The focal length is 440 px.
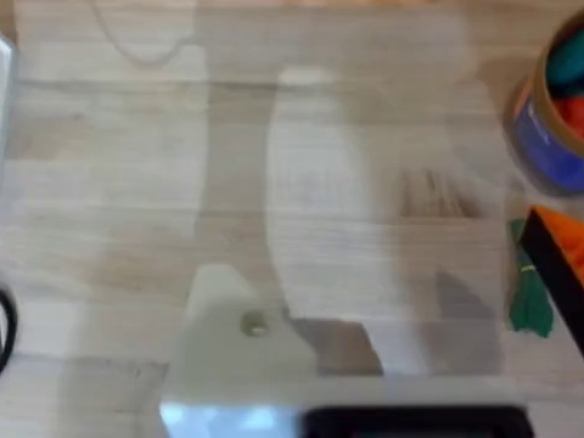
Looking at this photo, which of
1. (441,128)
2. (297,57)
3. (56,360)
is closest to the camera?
(56,360)

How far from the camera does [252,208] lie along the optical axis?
1.471ft

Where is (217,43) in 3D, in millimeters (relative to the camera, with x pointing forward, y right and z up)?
(534, -88, 209)

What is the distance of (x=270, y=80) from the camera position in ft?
1.661

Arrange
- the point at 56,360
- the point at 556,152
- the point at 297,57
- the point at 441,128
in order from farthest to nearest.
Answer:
the point at 297,57 → the point at 441,128 → the point at 56,360 → the point at 556,152

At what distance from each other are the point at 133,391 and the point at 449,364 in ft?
0.914

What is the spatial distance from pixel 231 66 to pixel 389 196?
241mm

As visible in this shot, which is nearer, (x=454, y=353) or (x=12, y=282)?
(x=454, y=353)

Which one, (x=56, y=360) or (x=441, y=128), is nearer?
(x=56, y=360)

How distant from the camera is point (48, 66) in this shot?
0.541 metres

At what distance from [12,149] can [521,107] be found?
532 mm

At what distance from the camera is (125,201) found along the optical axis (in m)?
0.465

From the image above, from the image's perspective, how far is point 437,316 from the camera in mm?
394

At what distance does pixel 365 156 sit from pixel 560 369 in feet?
0.867

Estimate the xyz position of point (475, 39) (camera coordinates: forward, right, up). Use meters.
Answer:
(0.504, 0.212, 0.207)

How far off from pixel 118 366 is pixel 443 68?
453mm

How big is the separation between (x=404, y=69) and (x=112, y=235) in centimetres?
36.0

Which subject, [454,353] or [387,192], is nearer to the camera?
[454,353]

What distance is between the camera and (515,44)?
496 millimetres

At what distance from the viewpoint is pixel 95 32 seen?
1.822 feet

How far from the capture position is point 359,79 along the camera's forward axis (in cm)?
49.7

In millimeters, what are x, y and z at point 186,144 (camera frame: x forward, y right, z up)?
(484, -113, 80)

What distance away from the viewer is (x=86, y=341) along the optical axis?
0.418 meters
